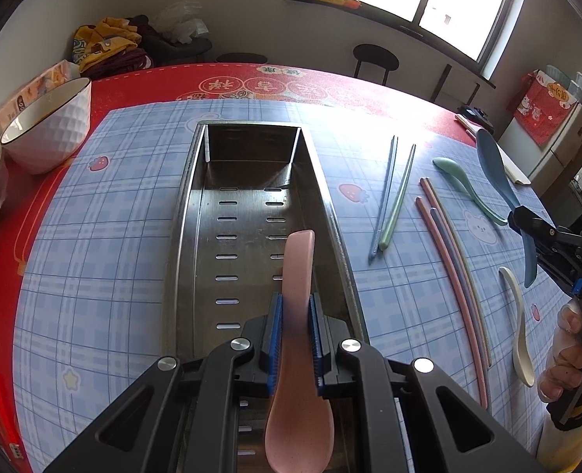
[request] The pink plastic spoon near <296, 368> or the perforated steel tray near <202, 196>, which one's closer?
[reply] the pink plastic spoon
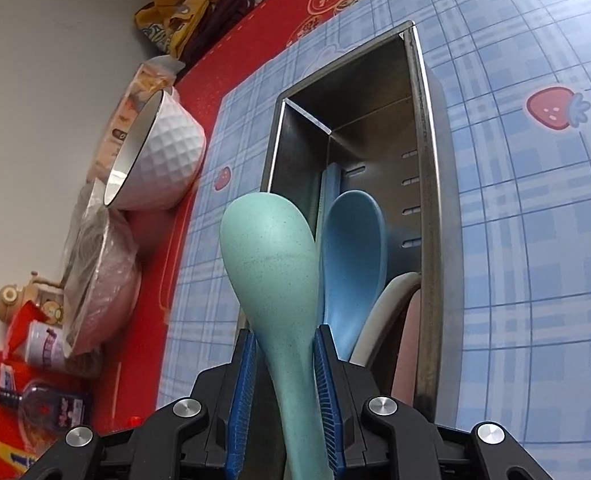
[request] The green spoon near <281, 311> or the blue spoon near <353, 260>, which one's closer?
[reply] the green spoon
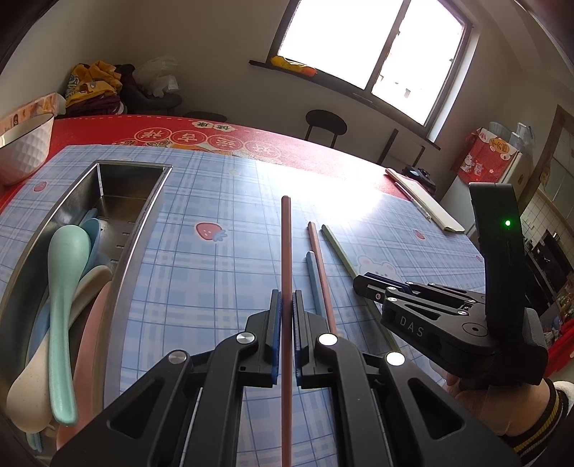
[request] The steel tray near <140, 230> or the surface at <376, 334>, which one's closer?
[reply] the steel tray near <140, 230>
